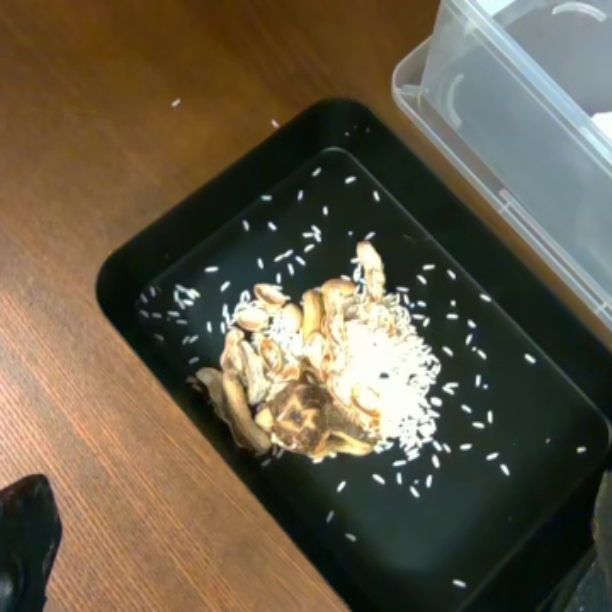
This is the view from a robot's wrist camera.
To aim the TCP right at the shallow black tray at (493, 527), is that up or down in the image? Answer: Down.
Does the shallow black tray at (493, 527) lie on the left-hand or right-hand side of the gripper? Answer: Right.
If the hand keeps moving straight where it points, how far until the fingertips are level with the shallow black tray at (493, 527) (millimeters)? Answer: 150 mm.
